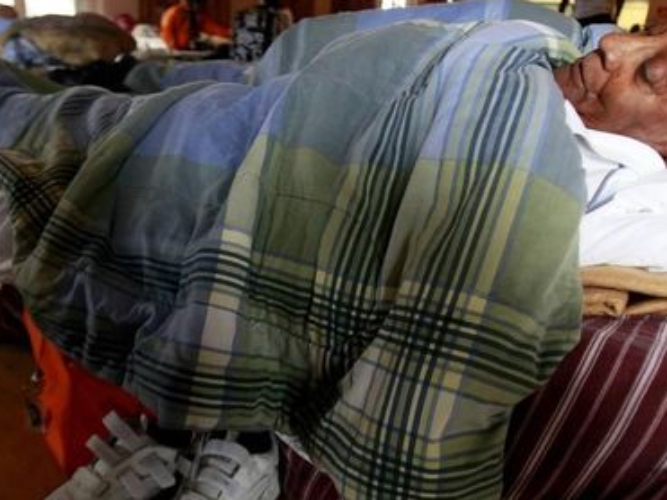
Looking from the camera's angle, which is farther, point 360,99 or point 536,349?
point 360,99

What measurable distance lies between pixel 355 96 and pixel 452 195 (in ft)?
0.79

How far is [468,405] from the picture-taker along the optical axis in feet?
1.98

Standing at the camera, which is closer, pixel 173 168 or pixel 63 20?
pixel 173 168

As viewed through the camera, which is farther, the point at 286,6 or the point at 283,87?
the point at 286,6

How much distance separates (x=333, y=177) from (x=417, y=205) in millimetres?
148

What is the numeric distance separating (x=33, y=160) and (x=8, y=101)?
425mm

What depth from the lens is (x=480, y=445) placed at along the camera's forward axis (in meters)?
0.62

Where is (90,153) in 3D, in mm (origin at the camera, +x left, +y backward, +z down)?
(410, -918, -161)

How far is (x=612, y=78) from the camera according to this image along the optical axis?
1.04m

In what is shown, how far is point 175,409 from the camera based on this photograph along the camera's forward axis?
2.39 ft

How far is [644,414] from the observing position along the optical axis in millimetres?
578

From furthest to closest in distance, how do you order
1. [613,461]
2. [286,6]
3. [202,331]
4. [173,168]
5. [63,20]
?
[286,6] > [63,20] > [173,168] > [202,331] > [613,461]

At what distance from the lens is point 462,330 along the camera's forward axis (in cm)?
61

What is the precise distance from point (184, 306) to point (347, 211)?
26cm

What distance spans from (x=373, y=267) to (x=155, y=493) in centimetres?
57

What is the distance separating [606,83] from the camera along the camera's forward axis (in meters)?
1.05

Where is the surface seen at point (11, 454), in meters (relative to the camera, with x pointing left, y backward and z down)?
(0.61, -1.02, 0.39)

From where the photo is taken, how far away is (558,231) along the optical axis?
64 cm

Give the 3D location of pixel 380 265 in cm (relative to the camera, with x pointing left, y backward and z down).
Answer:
(-6, -72, 2)

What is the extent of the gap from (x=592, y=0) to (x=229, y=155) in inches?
171

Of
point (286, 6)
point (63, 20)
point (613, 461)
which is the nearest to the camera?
point (613, 461)

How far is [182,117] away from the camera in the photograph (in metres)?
0.93
